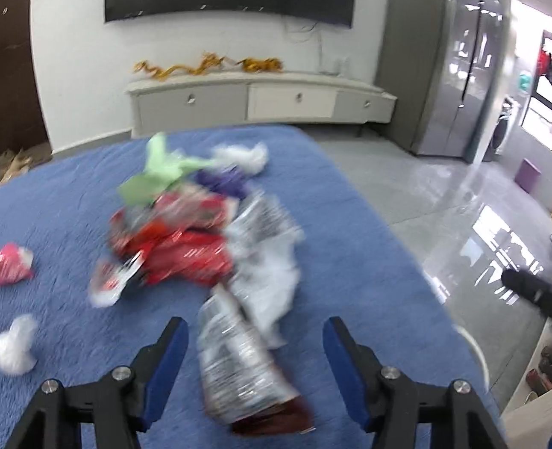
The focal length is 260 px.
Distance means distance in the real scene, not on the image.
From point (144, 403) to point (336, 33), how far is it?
211.4cm

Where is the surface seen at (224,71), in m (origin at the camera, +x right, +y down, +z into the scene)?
(-0.284, -0.917, 1.350)

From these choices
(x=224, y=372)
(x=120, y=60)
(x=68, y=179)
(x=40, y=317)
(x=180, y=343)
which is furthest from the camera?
(x=120, y=60)

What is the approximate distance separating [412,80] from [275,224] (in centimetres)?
202.9

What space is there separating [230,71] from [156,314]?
156.1cm

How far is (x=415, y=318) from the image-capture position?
0.623 ft

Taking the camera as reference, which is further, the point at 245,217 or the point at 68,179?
the point at 68,179

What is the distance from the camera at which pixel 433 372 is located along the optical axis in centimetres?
15.2

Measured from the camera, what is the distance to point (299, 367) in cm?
15.3

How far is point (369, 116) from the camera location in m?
1.77

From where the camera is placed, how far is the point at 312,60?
5.227 feet

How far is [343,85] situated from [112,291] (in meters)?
1.78

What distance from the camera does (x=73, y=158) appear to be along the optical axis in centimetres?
33.3

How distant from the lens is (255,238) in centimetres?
17.7

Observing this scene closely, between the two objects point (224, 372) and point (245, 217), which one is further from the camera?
point (245, 217)

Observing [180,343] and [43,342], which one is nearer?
[180,343]

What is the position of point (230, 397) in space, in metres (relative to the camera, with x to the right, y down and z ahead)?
(-0.021, 0.085, 0.108)

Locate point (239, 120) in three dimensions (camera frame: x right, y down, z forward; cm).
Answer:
(-19.7, -60.2, 141.6)

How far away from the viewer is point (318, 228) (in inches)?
10.17

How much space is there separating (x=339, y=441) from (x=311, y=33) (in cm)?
198.9

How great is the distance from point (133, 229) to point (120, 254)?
2.3cm

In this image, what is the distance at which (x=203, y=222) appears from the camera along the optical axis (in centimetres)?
21.0

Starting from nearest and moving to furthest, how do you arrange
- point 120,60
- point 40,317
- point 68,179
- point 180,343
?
point 180,343
point 40,317
point 68,179
point 120,60
